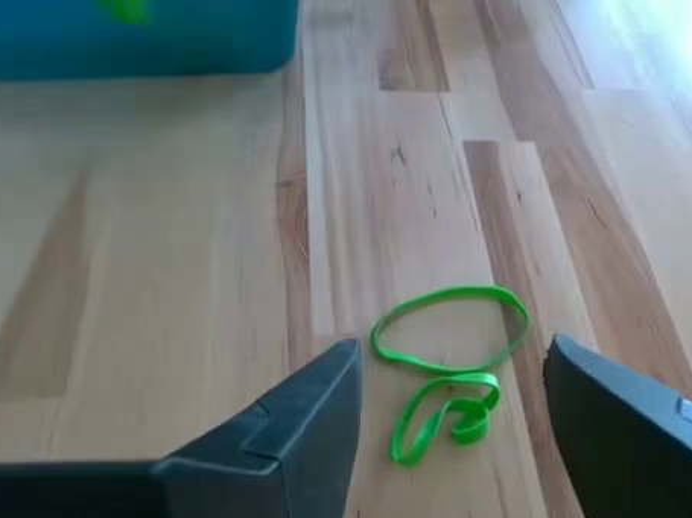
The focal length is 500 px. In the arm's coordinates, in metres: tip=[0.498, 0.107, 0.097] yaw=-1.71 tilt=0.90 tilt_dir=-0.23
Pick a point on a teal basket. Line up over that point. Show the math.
Teal basket: pixel (12, 38)
Spot straight below the gripper: (410, 450)
Gap right in the picture ≈ -0.196 m
Gap up in the picture ≈ 0.175 m
Picture right, in the arm's axes = (cos(yaw), sin(yaw)) = (cos(-1.71), sin(-1.71)) = (-0.139, -0.990)
Picture up, in the arm's axes = (-sin(yaw), cos(yaw)) = (0.990, -0.139)
Move = gap right · picture right + gap up · picture up = -0.196 · (-0.139, -0.990) + 0.175 · (0.990, -0.139) = (0.200, 0.170) m
Target = tip + move = (0.498, 0.107) + (0.200, 0.170) = (0.698, 0.277) m
Distance to move = √(0.200² + 0.170²) = 0.262 m
Lined up already (within 0.02 m)? 0.262 ≥ 0.02, so no
